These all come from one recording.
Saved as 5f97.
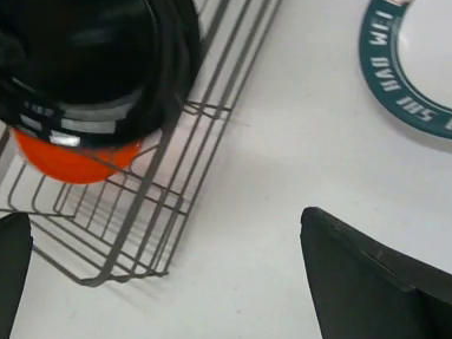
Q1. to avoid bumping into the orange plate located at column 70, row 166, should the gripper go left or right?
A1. right

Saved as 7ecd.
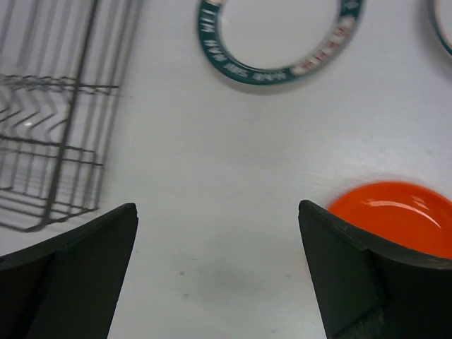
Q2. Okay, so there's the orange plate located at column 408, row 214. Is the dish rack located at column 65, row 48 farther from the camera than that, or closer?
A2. farther

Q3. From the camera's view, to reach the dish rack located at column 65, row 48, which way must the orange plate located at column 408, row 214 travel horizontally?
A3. left

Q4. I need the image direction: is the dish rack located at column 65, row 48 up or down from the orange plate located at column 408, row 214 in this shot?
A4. up

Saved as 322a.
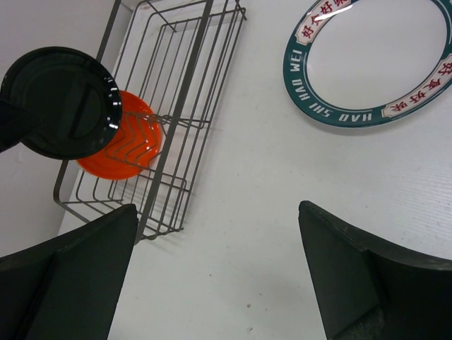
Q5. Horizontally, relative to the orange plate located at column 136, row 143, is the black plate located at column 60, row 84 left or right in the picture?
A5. left

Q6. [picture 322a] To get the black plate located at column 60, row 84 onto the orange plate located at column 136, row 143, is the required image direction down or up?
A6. down

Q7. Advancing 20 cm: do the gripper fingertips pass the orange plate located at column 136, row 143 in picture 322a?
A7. no

